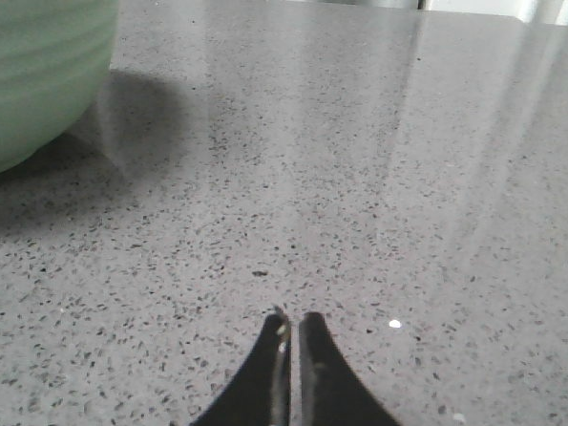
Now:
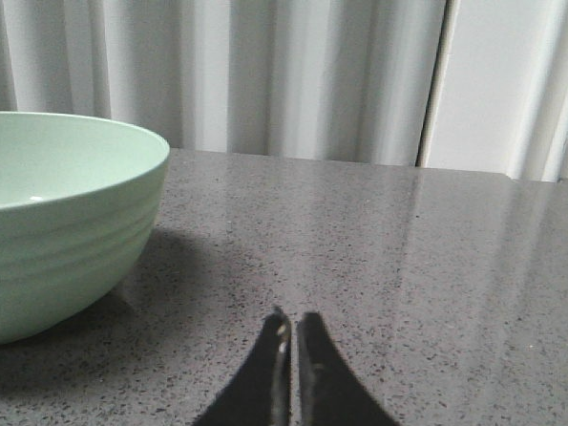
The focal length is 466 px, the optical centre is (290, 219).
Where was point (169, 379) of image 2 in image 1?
[145, 217]
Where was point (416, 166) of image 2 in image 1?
[419, 9]
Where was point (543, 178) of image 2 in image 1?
[558, 20]
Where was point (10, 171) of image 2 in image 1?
out of view
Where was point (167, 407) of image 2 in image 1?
[143, 243]
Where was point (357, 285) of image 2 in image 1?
[350, 127]
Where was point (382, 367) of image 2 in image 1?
[375, 204]
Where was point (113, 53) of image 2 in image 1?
out of view
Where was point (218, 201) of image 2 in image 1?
[195, 43]
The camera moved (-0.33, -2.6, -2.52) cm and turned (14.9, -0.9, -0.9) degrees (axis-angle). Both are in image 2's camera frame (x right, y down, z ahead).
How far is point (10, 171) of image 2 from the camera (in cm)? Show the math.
Same point in image 1: out of view, so can't triangulate
Depth ≈ 33.7 cm
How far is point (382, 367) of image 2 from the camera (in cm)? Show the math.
Same point in image 1: (375, 204)
Lens distortion: small
With the camera's turn undone = (375, 204) rotated by (-14.9, 0.9, 0.9) degrees = (384, 329)
Disparity in y = 329 − 367 = -38 px
Pixels from centre = 329 − 219 = 110 px
Depth = (focal length × move down − pixels from centre × move ahead) ÷ disparity = (466 × (-2.6) − 110 × (-2.52)) ÷ (-38) = (-1211.6 − (-277.2)) ÷ (-38) = -934.4 ÷ (-38) = 24.6 cm
